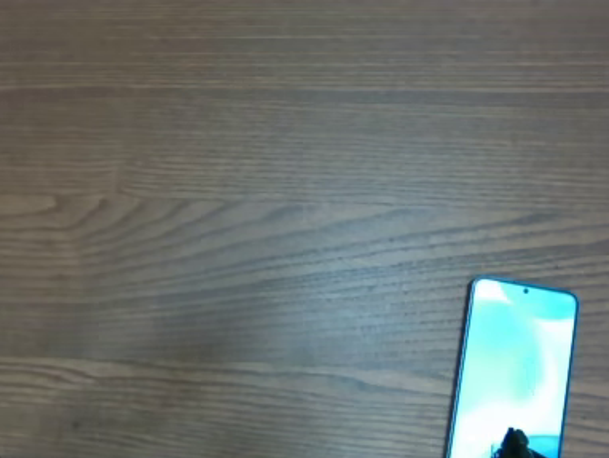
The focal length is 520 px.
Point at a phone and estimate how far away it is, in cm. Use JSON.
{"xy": [523, 316], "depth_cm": 36.4}
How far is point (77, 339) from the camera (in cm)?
38.0
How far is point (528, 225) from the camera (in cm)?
38.0
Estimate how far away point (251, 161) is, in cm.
39.2
